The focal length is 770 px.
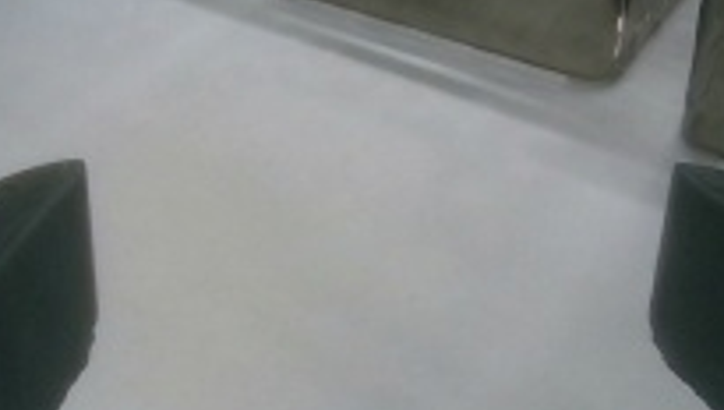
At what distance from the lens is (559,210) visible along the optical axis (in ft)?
0.736

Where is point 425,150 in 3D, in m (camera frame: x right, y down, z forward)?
(0.020, -0.018, 0.248)

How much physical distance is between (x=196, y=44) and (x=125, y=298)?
12.7cm

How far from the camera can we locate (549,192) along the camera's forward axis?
229 mm

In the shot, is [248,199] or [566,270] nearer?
[566,270]

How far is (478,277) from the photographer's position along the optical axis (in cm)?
21.2

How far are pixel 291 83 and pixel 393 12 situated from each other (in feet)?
0.157

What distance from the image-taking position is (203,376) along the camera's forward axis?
20.3 centimetres

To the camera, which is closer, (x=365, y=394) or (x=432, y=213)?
(x=365, y=394)

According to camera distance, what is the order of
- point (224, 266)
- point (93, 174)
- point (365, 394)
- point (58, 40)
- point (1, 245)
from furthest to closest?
1. point (58, 40)
2. point (93, 174)
3. point (224, 266)
4. point (365, 394)
5. point (1, 245)

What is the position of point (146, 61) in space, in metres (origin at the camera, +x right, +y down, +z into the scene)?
(-0.088, -0.058, 0.305)

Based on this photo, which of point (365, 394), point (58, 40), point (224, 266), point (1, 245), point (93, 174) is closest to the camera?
point (1, 245)

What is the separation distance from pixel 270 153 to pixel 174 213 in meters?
0.038

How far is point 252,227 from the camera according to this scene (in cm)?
23.5

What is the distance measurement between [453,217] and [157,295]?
0.293 ft

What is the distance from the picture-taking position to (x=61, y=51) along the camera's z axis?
0.320m

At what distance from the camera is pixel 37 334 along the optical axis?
7.5 centimetres

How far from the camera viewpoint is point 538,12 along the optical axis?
245 millimetres

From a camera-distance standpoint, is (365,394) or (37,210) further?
(365,394)

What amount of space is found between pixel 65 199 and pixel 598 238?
16.6 cm

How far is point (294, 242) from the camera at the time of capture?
0.229m

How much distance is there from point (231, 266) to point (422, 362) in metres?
0.064

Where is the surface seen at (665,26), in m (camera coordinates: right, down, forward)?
(0.105, -0.062, 0.272)
